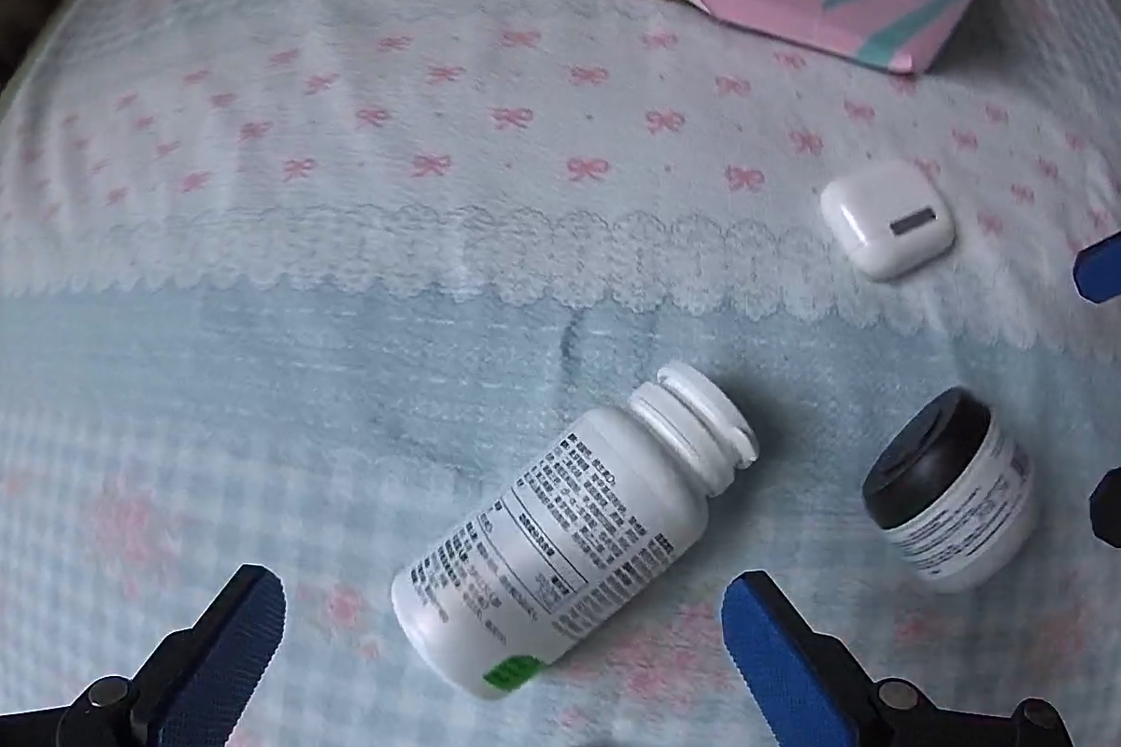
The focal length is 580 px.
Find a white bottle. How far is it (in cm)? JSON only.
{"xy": [611, 505], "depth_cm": 13.7}
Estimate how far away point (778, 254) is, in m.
0.19
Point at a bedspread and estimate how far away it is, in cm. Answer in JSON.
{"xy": [342, 193], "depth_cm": 21.2}
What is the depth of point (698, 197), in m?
0.19
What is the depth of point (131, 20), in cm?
27.1
